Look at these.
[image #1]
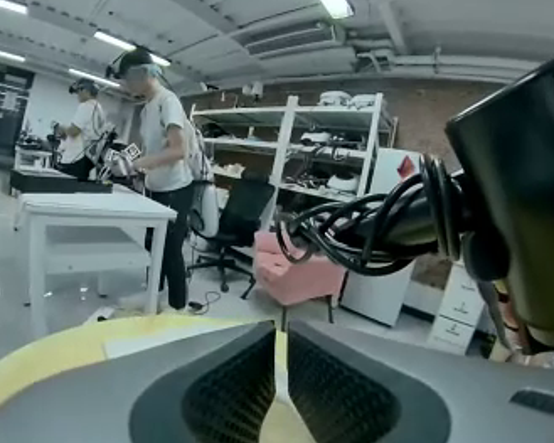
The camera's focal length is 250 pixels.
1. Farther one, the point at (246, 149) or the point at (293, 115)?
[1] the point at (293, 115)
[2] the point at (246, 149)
2
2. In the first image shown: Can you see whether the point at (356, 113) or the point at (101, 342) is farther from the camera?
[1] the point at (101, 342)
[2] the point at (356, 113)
2
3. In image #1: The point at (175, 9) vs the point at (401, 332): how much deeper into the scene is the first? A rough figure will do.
0.5 m
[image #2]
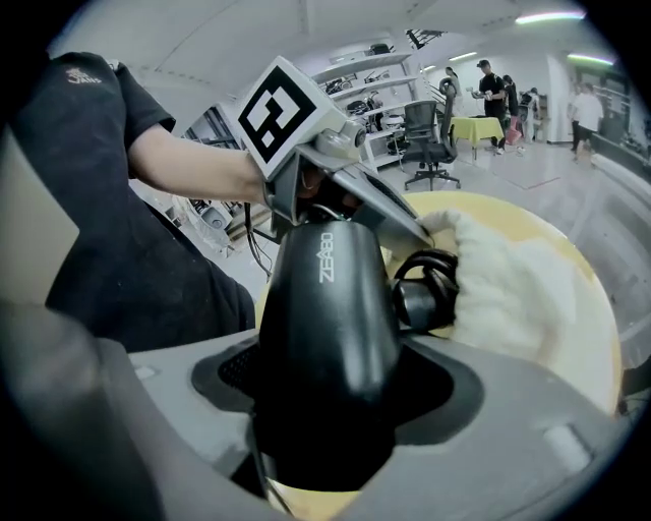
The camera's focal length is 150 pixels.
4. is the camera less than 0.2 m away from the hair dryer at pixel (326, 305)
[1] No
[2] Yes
2
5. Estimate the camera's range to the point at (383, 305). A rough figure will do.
0.1 m
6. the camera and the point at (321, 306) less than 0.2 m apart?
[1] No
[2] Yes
2
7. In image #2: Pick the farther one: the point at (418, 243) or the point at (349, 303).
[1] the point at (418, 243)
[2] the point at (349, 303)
1
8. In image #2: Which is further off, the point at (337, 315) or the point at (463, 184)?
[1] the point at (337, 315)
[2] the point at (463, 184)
2
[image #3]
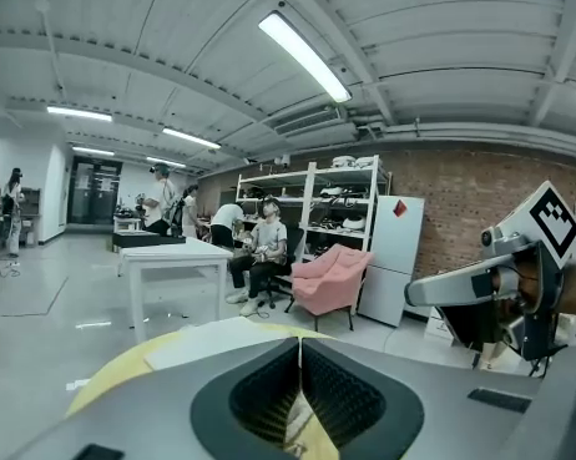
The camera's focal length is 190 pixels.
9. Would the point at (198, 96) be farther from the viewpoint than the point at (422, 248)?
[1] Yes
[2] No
1
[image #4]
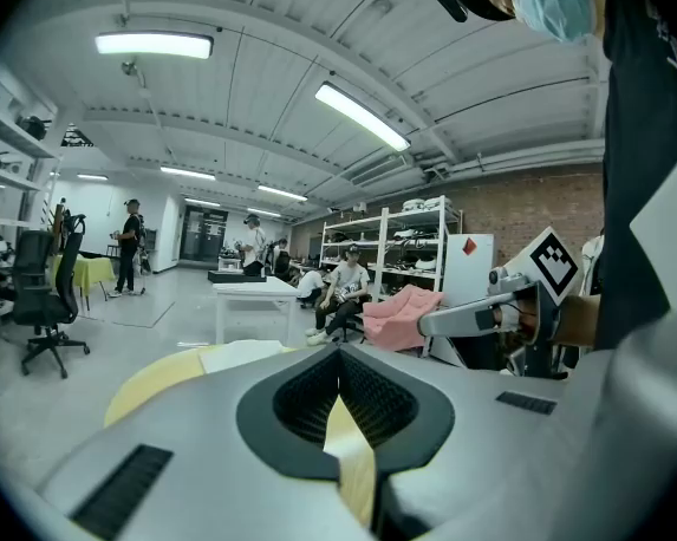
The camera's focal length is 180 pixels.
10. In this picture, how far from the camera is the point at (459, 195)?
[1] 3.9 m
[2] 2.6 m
2
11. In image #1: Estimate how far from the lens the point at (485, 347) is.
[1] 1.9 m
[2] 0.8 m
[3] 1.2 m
1
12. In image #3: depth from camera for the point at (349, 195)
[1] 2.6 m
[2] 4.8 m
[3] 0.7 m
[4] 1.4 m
1
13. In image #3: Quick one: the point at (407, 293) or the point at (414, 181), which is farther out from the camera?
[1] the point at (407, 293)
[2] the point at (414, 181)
2
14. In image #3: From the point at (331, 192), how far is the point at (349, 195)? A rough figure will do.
0.3 m
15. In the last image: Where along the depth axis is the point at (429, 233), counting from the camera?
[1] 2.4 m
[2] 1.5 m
1
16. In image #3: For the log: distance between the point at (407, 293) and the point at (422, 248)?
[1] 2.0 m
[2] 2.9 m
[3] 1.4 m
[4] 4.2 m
2
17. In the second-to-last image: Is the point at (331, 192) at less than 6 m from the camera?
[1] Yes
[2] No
1
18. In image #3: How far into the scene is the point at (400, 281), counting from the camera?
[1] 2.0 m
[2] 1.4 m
1
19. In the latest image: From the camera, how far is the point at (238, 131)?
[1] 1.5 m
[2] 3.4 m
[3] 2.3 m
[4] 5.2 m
3
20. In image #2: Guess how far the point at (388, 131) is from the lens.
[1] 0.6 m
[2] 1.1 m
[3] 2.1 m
3
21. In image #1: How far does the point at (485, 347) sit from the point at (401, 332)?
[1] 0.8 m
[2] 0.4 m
1
